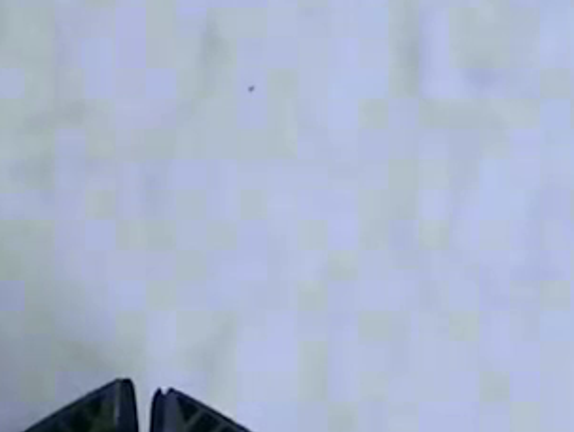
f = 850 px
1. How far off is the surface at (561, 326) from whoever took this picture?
The surface at (561, 326) sits about 6.2 in away.
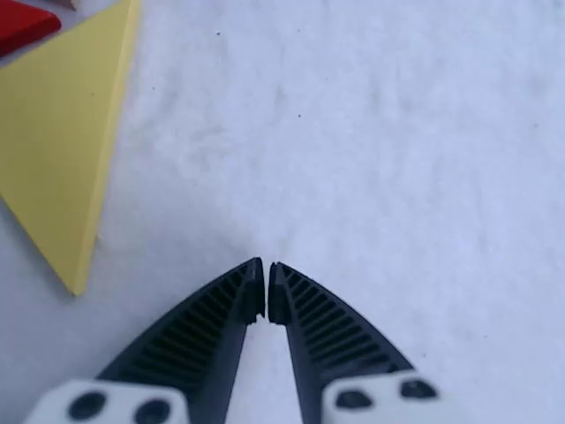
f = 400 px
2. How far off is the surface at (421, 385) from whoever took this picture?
The surface at (421, 385) sits about 3.0 in away.
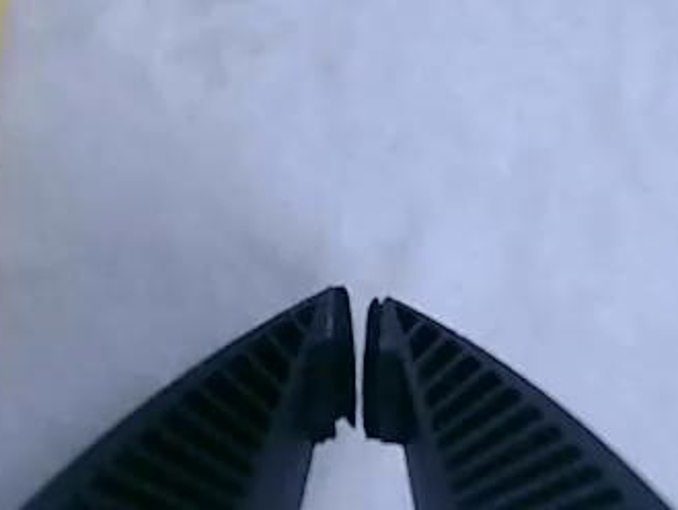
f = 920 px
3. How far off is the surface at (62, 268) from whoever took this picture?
The surface at (62, 268) sits about 5.3 in away.
